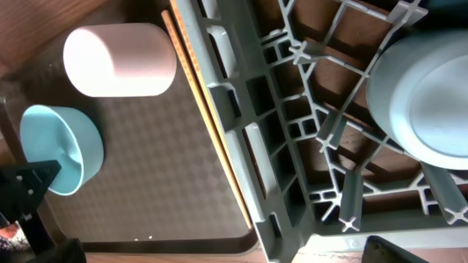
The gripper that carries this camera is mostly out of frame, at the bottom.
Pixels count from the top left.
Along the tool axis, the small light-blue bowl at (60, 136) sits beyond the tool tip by 31 cm.
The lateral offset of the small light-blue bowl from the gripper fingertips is 23 cm to the left.
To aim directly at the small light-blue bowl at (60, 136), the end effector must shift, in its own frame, down.
